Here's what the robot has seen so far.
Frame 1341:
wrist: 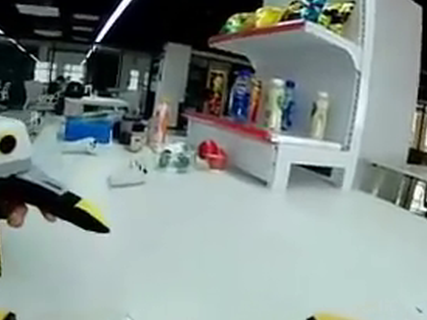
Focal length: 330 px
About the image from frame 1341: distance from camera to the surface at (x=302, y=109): 1.304 m
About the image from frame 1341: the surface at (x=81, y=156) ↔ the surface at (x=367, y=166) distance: 2.538 m
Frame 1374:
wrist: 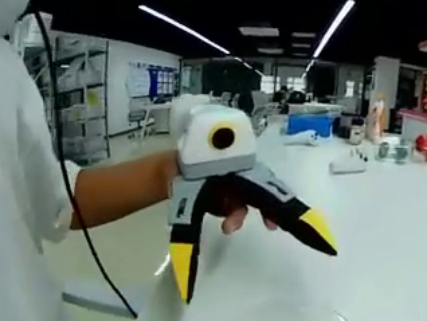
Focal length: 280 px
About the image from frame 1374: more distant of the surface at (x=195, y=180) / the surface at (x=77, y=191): the surface at (x=77, y=191)
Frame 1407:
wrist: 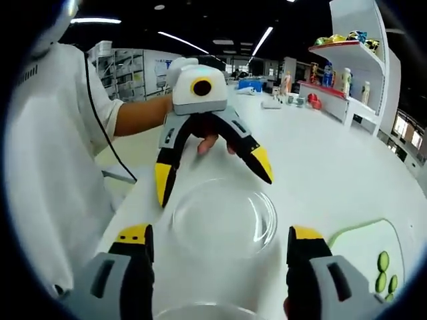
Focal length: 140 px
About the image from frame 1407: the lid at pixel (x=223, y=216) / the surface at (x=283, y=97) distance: 0.998 m
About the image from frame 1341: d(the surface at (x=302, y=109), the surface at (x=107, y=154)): 0.783 m
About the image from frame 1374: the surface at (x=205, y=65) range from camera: 6.743 m
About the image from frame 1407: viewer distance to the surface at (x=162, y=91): 5.404 m
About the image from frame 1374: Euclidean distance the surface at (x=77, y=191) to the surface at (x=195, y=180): 0.198 m
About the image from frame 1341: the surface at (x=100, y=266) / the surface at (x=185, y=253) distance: 0.139 m
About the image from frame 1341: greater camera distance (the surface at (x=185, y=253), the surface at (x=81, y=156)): the surface at (x=81, y=156)
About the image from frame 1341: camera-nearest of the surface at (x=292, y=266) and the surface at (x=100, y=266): the surface at (x=100, y=266)
